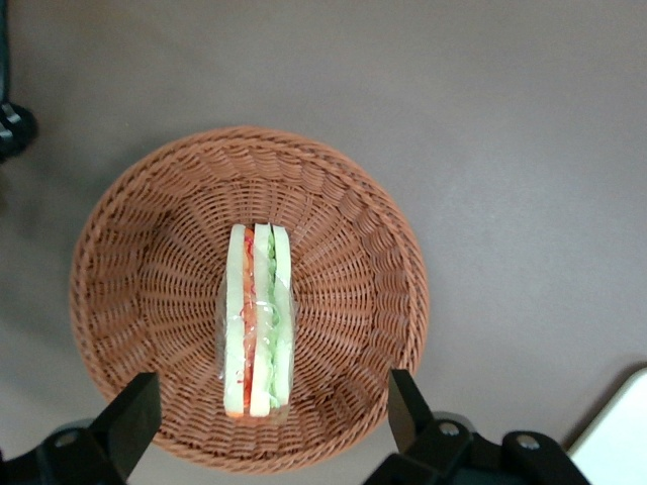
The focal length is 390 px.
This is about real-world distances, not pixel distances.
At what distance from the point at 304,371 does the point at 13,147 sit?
0.33m

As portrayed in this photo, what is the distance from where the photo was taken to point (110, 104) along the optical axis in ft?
1.14

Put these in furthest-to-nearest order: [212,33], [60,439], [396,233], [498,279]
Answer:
[498,279], [212,33], [396,233], [60,439]

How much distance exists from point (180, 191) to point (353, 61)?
18.8 cm

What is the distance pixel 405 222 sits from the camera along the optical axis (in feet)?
1.00

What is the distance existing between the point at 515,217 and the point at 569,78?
130 millimetres

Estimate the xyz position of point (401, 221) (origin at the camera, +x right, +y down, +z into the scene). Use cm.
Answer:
(5.9, -2.0, 30.5)

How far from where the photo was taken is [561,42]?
0.34 m

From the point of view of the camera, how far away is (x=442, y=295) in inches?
14.69

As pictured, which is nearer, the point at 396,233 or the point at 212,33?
the point at 396,233

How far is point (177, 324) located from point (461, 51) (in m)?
0.35

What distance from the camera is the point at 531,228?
36.4 cm

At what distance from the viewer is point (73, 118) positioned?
0.35 meters

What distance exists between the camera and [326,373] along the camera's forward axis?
0.38 meters

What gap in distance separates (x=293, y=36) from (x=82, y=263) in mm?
258

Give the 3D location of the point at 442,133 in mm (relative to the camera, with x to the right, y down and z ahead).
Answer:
(104, -102, 351)

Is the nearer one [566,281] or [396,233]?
[396,233]

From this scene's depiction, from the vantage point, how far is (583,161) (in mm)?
355

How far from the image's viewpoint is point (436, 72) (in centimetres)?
34.4

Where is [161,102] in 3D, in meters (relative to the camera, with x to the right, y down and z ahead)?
(-0.147, -0.129, 0.347)

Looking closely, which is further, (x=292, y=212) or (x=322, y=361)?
(x=322, y=361)

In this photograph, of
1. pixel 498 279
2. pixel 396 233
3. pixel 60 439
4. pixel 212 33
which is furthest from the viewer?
pixel 498 279

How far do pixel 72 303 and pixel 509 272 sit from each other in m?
0.39
